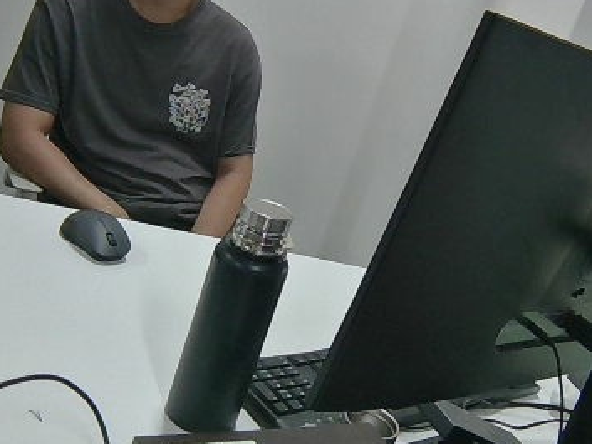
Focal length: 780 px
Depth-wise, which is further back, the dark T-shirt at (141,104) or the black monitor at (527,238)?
The dark T-shirt.

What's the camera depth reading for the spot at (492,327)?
649 mm.

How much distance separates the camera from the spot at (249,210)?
685 mm.

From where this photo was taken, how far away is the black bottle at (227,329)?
699 mm.

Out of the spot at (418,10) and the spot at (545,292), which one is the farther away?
The spot at (418,10).

